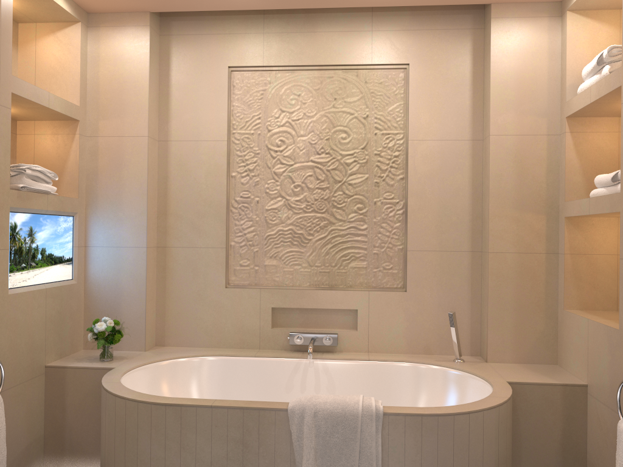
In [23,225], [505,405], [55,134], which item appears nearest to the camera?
[505,405]

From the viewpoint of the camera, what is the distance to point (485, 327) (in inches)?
118

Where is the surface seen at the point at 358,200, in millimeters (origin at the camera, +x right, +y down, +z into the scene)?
(274, -195, 3175)

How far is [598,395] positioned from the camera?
7.91 ft

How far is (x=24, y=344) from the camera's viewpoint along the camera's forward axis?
2.58 m

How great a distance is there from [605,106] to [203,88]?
217 centimetres

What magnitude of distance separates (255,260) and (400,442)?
1481mm

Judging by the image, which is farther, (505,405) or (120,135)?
(120,135)

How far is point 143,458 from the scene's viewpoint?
7.18 ft

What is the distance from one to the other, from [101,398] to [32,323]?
544 millimetres

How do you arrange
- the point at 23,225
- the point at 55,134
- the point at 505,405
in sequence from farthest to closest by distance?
the point at 55,134, the point at 23,225, the point at 505,405

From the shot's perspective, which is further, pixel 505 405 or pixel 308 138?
pixel 308 138

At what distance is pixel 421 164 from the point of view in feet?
10.2

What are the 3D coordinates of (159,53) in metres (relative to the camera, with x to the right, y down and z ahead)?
(-0.92, -1.09, 3.26)

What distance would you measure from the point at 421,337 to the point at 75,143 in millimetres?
2264

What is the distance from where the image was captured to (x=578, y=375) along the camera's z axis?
2625mm

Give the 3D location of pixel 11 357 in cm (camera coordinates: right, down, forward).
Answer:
(-138, 57, 249)

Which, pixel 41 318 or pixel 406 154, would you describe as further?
pixel 406 154

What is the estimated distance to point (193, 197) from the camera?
10.6ft

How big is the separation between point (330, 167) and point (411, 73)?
0.71m

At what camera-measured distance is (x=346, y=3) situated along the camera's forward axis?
2976 millimetres

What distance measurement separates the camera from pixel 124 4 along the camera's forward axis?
9.91 ft

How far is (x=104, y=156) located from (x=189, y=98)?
603mm
